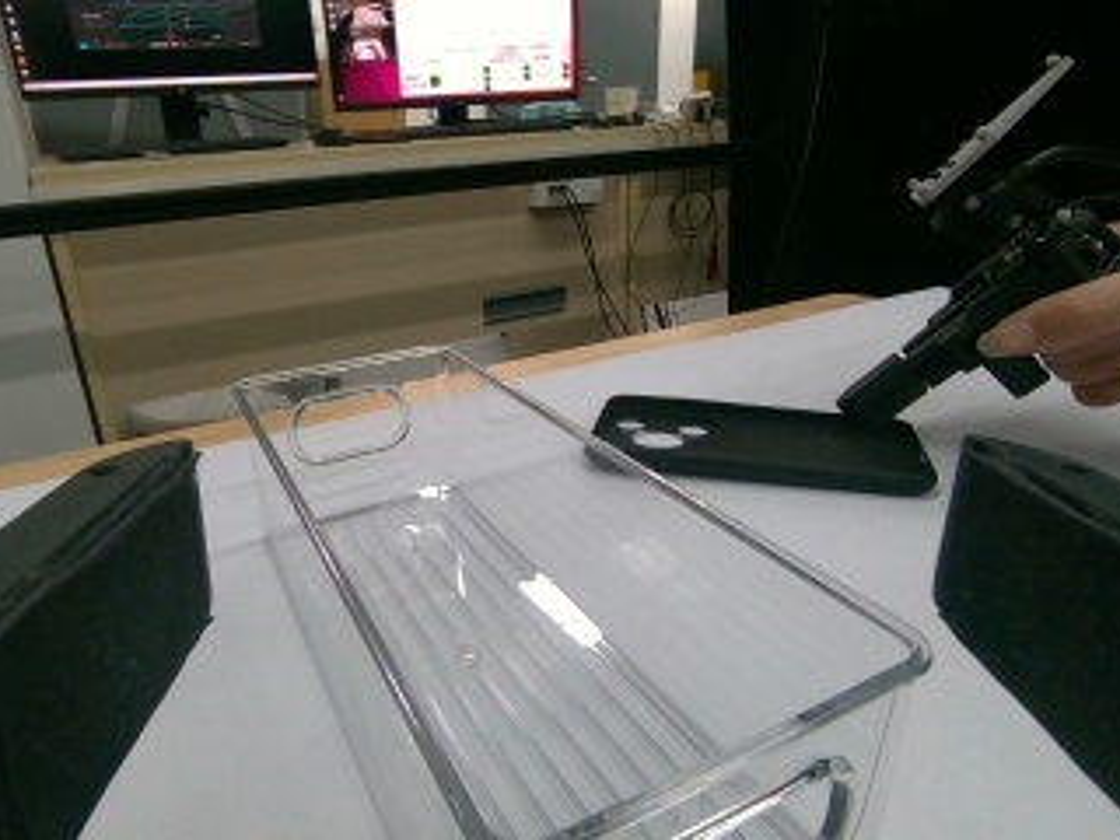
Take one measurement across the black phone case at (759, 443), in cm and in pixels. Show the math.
True size ~ 16.8 cm
Endpoints: (597, 428), (928, 460)
Size in pixels = sqrt((928 - 597)**2 + (460 - 428)**2) = 333 px
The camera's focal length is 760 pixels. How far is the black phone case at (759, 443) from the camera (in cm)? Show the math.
Distance = focal length * true size / size in pixels = 760 * 16.8 / 333 = 38.3 cm
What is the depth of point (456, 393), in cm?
34.8
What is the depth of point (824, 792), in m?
0.150
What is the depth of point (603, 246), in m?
1.758
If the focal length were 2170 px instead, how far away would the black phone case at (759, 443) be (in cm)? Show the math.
Distance = focal length * true size / size in pixels = 2170 * 16.8 / 333 = 109.5 cm
